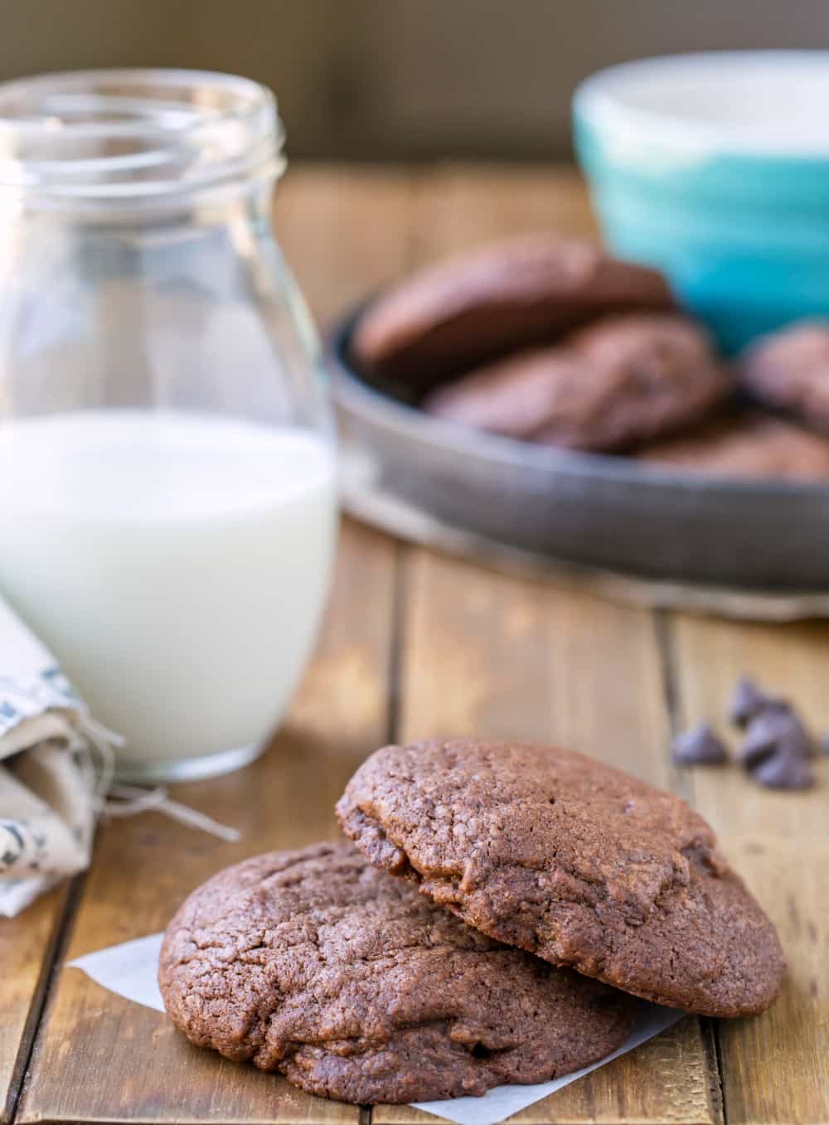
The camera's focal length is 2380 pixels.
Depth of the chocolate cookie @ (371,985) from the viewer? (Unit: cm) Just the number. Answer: 38.9
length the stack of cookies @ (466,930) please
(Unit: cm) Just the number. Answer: 9.7
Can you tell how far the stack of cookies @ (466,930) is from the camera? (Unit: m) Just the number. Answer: 0.400
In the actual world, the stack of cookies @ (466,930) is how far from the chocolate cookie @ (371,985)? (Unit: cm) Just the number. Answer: 2.0
